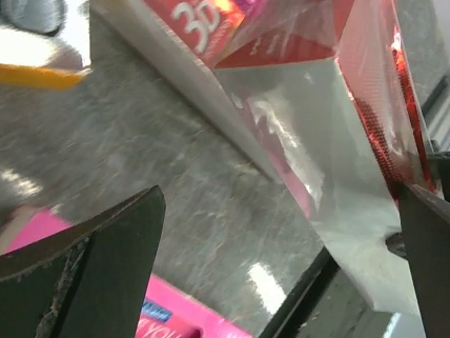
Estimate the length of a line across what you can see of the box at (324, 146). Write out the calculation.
Real size ≈ 6.0 cm
Endpoints: (272, 159), (422, 122)
Apparent size = √((422 − 272)² + (159 − 122)²) = 154 px
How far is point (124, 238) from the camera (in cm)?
11.3
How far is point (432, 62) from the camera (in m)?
0.631
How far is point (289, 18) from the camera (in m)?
0.122
